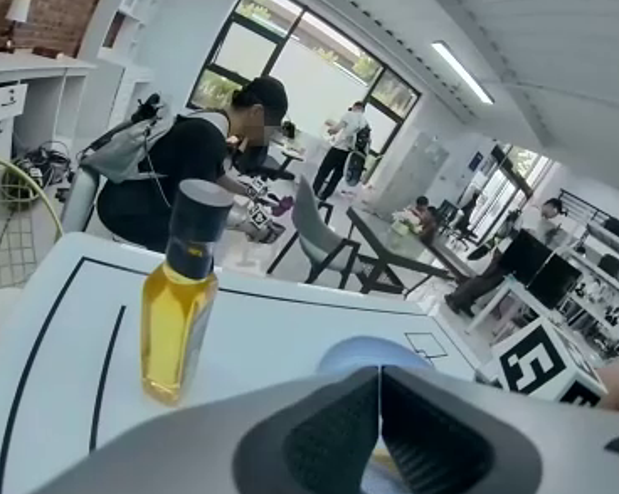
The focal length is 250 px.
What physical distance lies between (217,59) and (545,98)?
467.1 cm

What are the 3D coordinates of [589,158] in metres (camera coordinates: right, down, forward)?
(3.966, -1.357, 2.155)

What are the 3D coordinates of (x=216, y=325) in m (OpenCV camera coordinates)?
(-0.125, 0.101, 0.333)

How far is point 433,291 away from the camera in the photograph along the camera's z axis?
2.910 metres

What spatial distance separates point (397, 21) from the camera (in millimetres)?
2751

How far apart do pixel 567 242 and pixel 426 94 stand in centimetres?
343.4

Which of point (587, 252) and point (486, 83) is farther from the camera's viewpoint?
point (486, 83)

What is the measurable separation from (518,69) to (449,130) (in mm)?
2184

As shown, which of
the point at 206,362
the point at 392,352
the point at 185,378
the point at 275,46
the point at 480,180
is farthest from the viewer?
the point at 480,180

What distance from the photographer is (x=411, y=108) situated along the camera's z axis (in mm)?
4194

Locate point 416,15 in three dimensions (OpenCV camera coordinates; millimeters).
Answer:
(1173, -3017, 2381)

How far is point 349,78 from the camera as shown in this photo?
3854mm

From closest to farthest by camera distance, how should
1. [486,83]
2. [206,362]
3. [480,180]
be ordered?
[206,362], [486,83], [480,180]

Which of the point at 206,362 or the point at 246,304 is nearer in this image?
the point at 206,362

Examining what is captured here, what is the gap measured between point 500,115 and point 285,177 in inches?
155.64

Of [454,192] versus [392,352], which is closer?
[392,352]

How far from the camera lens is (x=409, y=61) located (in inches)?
136.90

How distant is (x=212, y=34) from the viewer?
307.8 centimetres

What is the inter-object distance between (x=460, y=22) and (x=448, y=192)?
347.0 cm

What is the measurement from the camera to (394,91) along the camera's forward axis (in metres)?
4.027

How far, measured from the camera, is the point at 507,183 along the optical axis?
401.7 centimetres

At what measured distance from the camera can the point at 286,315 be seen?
15.95 inches

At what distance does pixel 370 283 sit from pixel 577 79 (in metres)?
2.918
